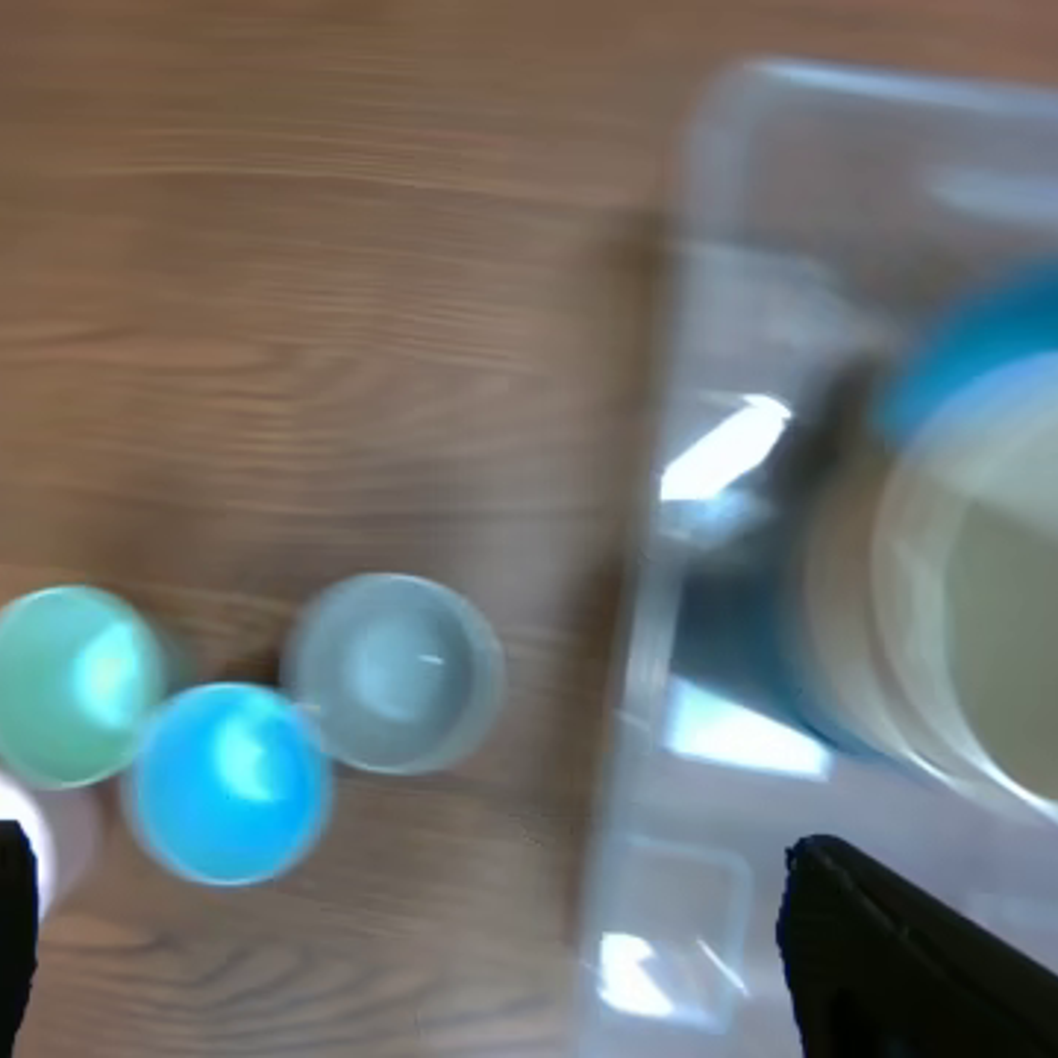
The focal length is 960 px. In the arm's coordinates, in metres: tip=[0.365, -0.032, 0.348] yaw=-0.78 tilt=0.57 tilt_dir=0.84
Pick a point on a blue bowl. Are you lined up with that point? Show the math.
Blue bowl: at (227, 780)
Spot straight below the gripper: (440, 688)
Offset right in the picture ≈ -0.091 m
Offset up in the picture ≈ -0.039 m
Picture right, in the arm's axes = (cos(yaw), sin(yaw)) = (cos(-0.78), sin(-0.78)) = (0.711, -0.703)
Picture up, in the arm's axes = (-sin(yaw), cos(yaw)) = (0.703, 0.711)
Move = offset right × picture right + offset up × picture up = -0.091 × (0.711, -0.703) + (-0.039) × (0.703, 0.711) = (-0.092, 0.036) m
Goal = tip + move = (0.365, -0.032) + (-0.092, 0.036) = (0.273, 0.004) m
Distance to move = √((-0.092)² + 0.036²) = 0.099 m
Lined up (within 0.02 m)? 0.099 ≥ 0.02, so no
